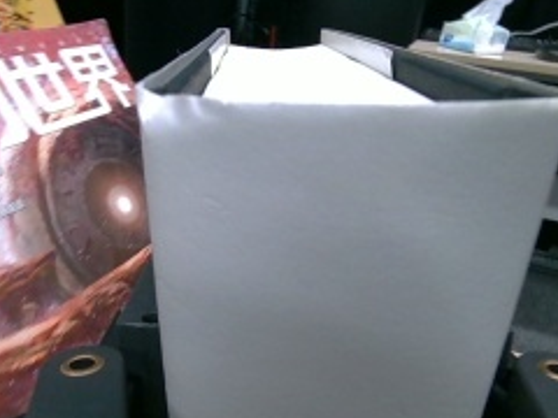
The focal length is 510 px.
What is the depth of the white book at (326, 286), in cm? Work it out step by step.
Real size ≈ 4.5 cm
Edge pixels: (156, 286), (521, 286)
Size in pixels = 521 − 156 = 365 px
Distance = focal length × real size ÷ size in pixels = 510 × 4.5 ÷ 365 = 6.3 cm
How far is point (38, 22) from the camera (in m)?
0.28
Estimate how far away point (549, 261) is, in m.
1.88
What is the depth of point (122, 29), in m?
1.20
